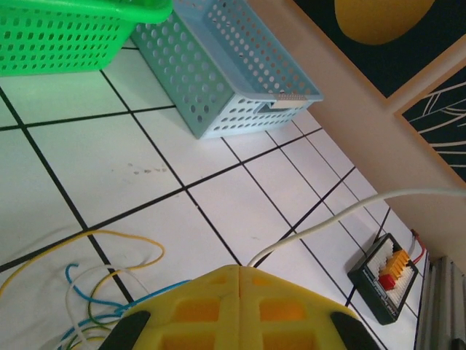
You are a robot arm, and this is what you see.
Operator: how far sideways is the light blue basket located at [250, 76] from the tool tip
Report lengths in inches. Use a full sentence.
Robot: The lateral shift required before the jaws line up with the light blue basket located at [250, 76] is 1.1 inches right.
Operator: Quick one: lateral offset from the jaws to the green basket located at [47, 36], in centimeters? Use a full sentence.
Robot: Lining my fingers up with the green basket located at [47, 36] takes a sideways move of 14.2 centimeters left.
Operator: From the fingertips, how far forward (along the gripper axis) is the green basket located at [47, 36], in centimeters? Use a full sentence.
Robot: Depth-wise, along the approach, the green basket located at [47, 36] lies in front of the fingers by 17.2 centimeters.
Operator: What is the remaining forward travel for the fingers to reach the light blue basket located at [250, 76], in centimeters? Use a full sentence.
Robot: Ignoring sideways offset, the light blue basket located at [250, 76] is ahead of the fingertips along the gripper's axis by 44.7 centimeters.
